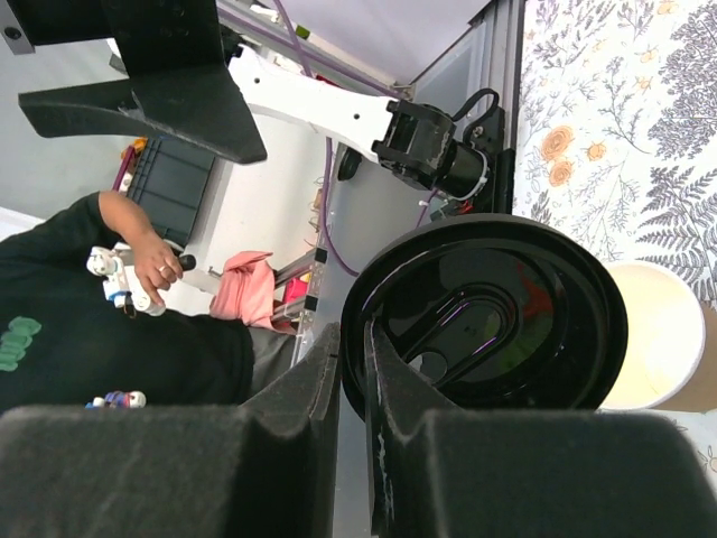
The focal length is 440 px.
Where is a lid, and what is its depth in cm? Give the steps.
Pixel: (491, 303)
Edges: (341, 318), (624, 308)
Apparent size = sqrt((624 - 341)**2 + (318 - 308)**2) = 283 px
Physical size ~ 8.7 cm
Depth = focal length * physical size / apparent size = 440 * 8.7 / 283 = 13.5 cm
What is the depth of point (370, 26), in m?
0.737
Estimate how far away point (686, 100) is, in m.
0.356
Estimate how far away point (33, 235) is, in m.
0.848
